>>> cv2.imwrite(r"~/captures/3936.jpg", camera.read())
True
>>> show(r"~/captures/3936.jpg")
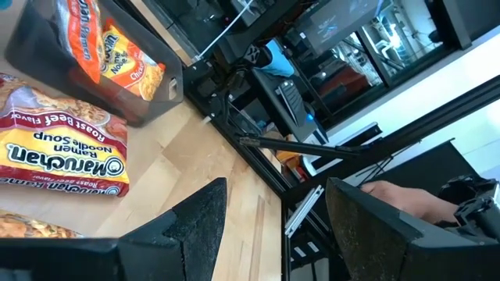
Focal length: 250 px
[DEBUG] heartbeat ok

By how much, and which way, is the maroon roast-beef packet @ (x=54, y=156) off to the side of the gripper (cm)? 19.3 centimeters to the left
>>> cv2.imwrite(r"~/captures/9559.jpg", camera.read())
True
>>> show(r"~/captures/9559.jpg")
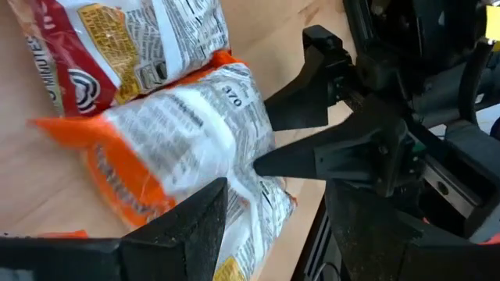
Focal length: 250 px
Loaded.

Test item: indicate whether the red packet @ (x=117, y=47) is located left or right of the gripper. left
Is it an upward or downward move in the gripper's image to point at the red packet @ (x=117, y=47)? up
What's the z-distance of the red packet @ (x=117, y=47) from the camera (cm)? 9.6 centimeters
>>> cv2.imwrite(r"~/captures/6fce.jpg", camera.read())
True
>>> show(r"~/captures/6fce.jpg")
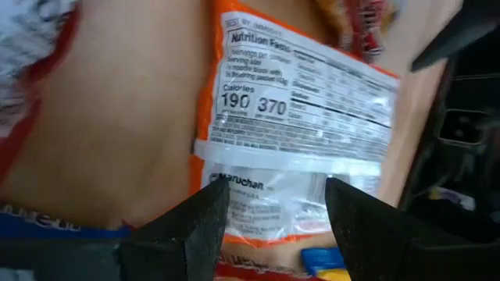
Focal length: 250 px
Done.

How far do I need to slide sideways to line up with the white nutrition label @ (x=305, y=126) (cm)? 1.4 centimeters to the right
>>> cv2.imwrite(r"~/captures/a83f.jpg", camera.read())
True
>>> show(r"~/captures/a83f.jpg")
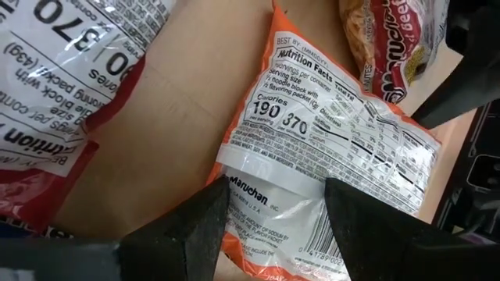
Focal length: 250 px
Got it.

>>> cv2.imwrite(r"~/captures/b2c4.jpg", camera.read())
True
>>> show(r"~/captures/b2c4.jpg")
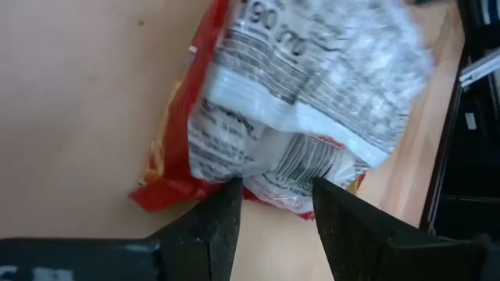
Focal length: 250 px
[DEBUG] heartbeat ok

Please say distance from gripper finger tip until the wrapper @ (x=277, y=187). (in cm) 0.6 centimeters
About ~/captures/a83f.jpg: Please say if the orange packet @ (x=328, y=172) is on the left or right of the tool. right
